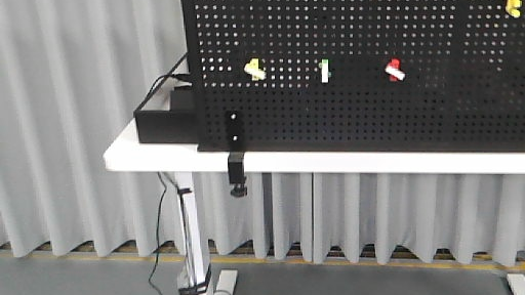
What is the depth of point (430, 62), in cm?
92.6
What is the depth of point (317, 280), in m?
1.94
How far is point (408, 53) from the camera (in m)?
0.92
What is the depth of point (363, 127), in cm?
99.1
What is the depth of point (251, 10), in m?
0.88
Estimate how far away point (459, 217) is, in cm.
187.8
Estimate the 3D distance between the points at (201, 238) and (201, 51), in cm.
67.0
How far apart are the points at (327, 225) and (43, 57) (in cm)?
116.5
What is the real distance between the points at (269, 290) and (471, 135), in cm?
113.7
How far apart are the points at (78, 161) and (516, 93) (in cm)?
164.6
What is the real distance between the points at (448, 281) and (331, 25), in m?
1.34
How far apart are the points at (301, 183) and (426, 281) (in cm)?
59.5
